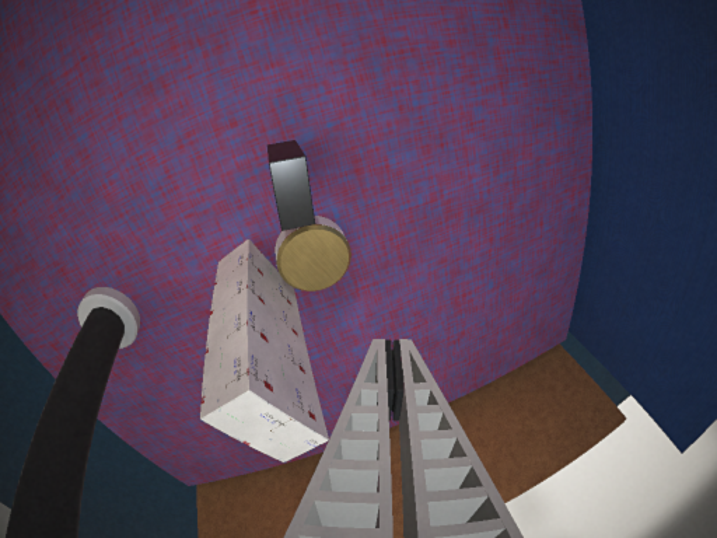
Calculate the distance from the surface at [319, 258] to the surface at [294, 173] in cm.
approx. 13 centimeters

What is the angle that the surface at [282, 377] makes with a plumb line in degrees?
approx. 0 deg

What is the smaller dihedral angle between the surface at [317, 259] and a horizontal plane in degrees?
approx. 0 deg

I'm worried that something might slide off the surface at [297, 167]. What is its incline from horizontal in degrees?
approx. 0 deg

